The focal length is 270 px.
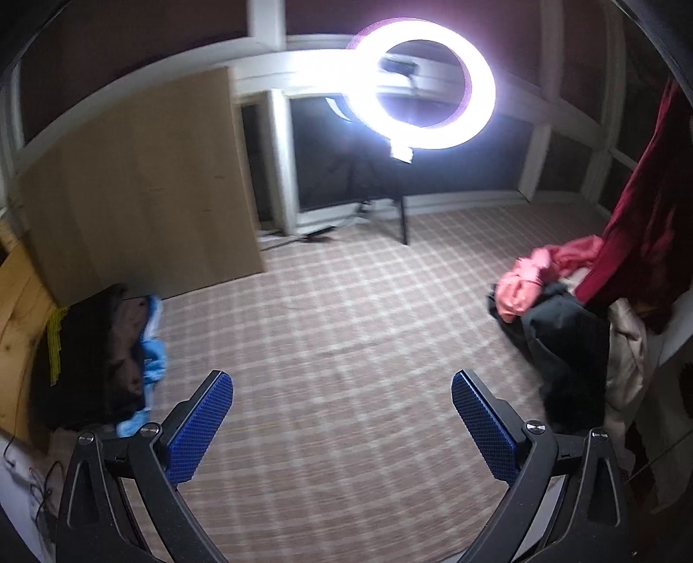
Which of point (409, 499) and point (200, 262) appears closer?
point (409, 499)

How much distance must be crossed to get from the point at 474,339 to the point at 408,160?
0.35 m

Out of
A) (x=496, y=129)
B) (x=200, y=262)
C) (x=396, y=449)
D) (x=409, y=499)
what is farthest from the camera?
(x=496, y=129)

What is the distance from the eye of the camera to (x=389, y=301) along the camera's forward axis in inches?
18.15

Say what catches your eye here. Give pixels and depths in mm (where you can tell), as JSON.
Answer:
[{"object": "ring light", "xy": [422, 85]}, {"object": "checked floor", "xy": [347, 347], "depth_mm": 398}]

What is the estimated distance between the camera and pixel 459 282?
0.49 meters

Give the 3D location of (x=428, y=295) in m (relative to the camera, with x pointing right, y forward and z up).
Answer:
(0.153, 0.469, -0.004)

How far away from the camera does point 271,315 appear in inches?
17.36

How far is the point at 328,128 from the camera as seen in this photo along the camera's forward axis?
509 mm

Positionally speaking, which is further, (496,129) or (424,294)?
(496,129)

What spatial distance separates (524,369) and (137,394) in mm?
580

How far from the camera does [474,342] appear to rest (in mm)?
396

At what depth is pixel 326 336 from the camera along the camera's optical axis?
16.20 inches

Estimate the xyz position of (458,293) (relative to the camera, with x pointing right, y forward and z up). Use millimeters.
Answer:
(215, 472, -1)

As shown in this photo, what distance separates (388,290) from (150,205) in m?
0.46

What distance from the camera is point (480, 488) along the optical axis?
0.24 meters

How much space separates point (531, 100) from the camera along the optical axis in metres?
0.50

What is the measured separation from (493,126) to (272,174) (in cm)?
66.4
